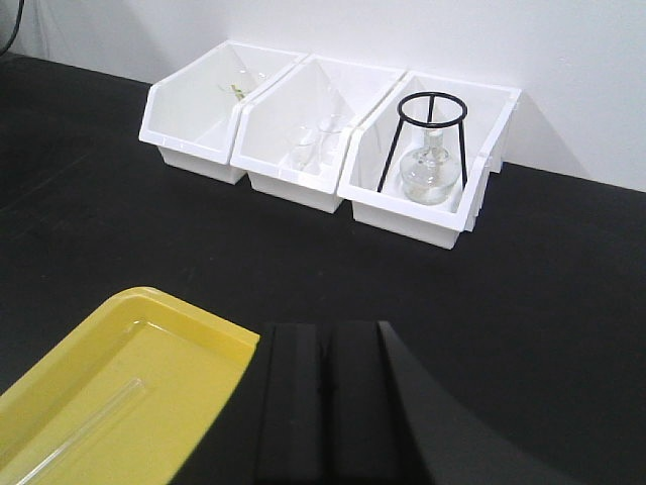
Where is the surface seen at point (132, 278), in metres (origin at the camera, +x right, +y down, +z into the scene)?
(-0.226, 0.062, 0.599)

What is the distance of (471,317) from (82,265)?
18.34 inches

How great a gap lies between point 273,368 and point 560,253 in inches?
22.90

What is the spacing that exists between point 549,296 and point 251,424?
0.538 meters

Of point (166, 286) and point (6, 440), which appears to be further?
point (166, 286)

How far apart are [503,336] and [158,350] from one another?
1.159 ft

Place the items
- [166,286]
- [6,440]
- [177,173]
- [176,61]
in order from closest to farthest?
[6,440] < [166,286] < [177,173] < [176,61]

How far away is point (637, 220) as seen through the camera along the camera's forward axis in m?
0.633

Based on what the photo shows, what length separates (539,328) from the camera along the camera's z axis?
1.697 feet

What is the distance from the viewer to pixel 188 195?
2.348 ft

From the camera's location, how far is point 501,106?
0.672 metres

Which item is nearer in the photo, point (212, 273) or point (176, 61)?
point (212, 273)

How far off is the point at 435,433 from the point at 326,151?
716mm

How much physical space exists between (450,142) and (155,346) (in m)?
0.415

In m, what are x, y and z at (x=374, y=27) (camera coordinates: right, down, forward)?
(0.075, -0.282, 0.713)

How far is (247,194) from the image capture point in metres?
0.711

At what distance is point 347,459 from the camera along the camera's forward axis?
0.076m

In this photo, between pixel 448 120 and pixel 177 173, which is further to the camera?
pixel 177 173

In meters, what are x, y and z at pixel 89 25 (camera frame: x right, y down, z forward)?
(-0.453, -0.391, 0.980)

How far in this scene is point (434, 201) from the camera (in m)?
0.655

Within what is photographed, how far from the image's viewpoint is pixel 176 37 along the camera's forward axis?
89.8 centimetres

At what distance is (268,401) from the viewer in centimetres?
8.5

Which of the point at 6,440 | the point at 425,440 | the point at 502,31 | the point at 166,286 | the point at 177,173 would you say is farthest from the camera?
the point at 177,173
